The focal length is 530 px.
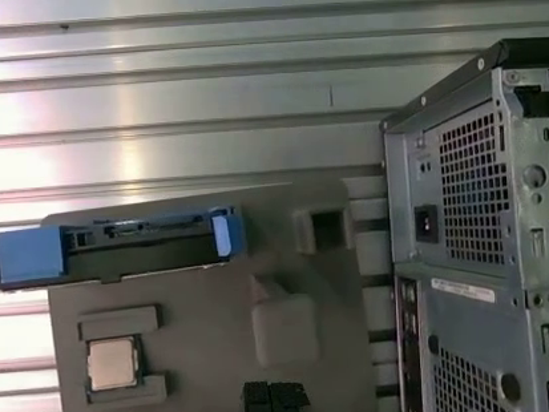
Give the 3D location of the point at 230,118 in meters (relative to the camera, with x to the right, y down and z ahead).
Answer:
(-0.032, -0.063, 0.381)

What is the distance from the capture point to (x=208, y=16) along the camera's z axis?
0.383 meters

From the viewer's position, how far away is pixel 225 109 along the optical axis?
1.249 feet

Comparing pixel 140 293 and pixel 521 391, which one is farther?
pixel 140 293

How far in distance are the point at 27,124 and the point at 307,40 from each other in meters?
0.213

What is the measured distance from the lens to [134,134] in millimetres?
374

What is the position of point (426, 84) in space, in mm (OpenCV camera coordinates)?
(111, -89, 395)

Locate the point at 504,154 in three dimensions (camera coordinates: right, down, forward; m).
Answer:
(0.094, -0.021, 0.223)

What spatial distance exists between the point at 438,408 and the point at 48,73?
0.341 m

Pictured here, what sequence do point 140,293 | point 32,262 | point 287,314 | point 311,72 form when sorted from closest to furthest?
point 32,262
point 287,314
point 140,293
point 311,72

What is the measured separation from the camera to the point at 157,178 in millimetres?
374

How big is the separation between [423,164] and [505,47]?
13.9cm

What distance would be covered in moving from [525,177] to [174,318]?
9.45 inches

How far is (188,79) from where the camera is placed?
0.379 metres

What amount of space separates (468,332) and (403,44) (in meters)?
0.223

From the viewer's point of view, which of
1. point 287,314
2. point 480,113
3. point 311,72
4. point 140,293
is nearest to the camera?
point 287,314

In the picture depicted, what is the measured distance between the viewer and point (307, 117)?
1.269ft

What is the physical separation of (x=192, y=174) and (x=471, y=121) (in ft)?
0.618

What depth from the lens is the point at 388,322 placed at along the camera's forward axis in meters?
0.384

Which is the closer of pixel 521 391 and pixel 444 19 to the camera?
pixel 521 391

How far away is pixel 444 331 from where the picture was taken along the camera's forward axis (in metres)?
0.295

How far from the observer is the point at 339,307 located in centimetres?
37.7
